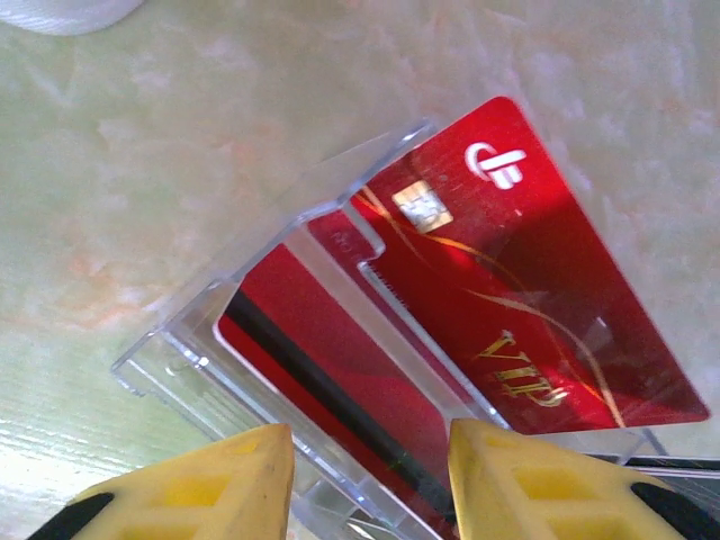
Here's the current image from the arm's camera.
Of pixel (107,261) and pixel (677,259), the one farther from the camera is pixel (677,259).
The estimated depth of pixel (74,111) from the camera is 15 centimetres.
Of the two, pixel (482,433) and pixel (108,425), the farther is pixel (108,425).
